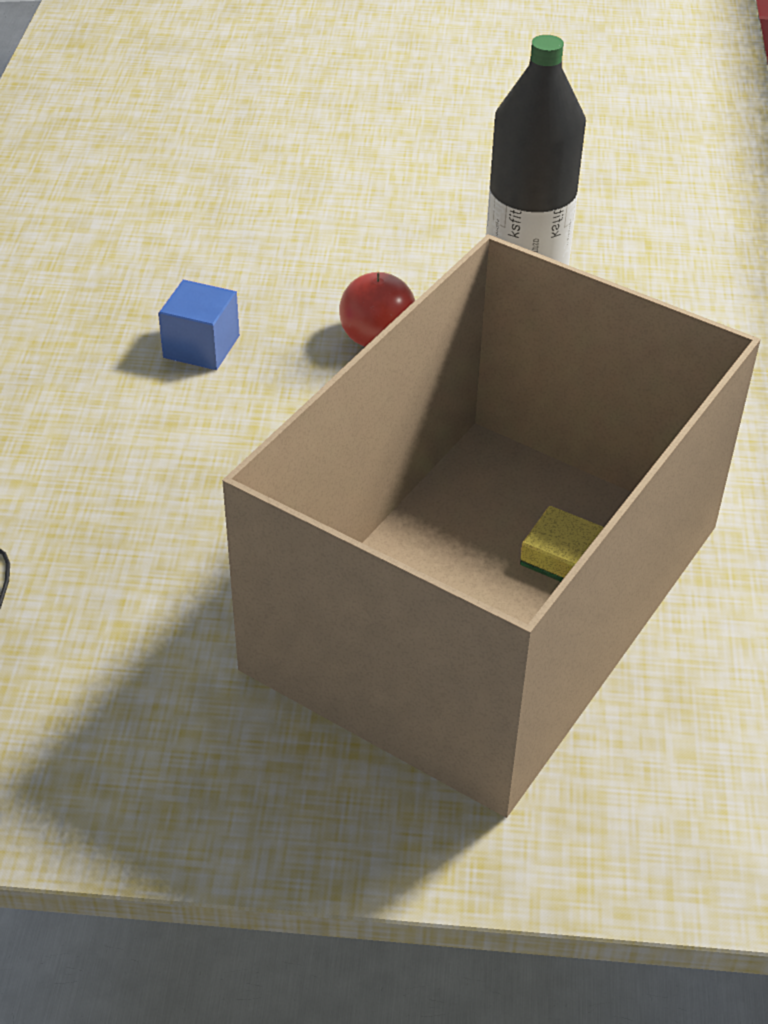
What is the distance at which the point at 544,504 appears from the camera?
1.414 m

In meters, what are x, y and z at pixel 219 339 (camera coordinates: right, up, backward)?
(-0.165, 0.173, -1.532)

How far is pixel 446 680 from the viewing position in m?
1.109

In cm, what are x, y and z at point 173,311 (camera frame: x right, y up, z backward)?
(-21.0, 20.0, -151.9)

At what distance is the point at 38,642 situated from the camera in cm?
129.2

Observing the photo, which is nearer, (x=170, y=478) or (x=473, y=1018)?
(x=170, y=478)

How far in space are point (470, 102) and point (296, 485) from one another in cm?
88.9

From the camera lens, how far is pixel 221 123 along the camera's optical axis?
6.186ft

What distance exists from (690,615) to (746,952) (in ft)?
1.053

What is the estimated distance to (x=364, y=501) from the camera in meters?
1.342

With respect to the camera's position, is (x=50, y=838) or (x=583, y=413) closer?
(x=50, y=838)

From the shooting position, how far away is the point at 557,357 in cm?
137.9

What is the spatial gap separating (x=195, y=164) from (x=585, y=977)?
1.127 m

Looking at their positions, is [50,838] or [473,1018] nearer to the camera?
[50,838]

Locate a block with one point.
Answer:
(199,324)

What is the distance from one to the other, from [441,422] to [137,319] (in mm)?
384

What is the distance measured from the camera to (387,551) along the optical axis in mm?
1369

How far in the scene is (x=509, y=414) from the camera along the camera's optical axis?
4.785 feet
